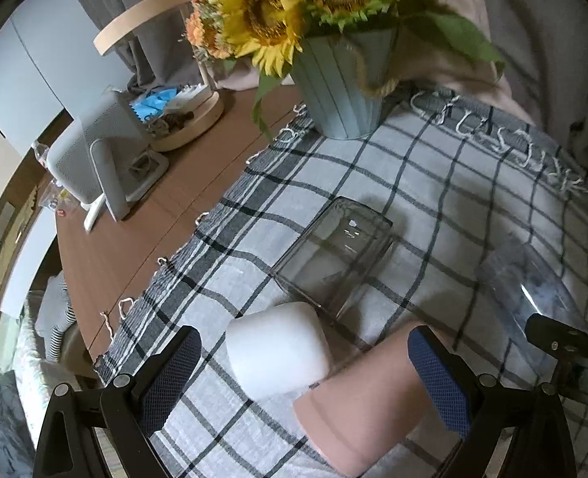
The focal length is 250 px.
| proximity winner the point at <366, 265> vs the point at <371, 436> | The point at <371, 436>. |
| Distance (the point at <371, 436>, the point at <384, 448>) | 19mm. |
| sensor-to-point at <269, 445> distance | 162mm. |
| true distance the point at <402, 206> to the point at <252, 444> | 276mm. |
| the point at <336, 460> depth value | 98mm. |
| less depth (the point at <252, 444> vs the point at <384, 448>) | The point at <384, 448>. |
